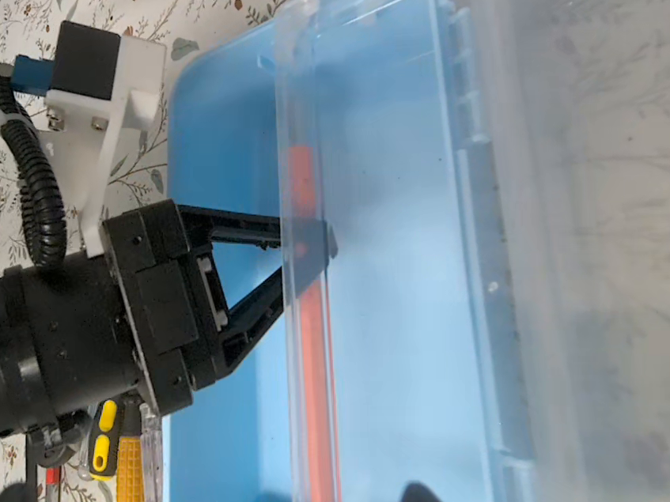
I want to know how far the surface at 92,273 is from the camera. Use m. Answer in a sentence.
The surface at 92,273 sits 0.186 m from the camera.
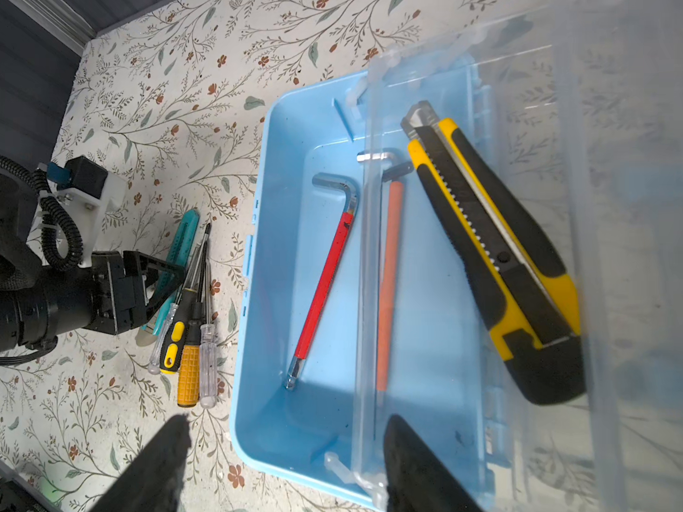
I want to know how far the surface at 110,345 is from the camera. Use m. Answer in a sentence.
The surface at 110,345 sits 0.354 m from the camera.
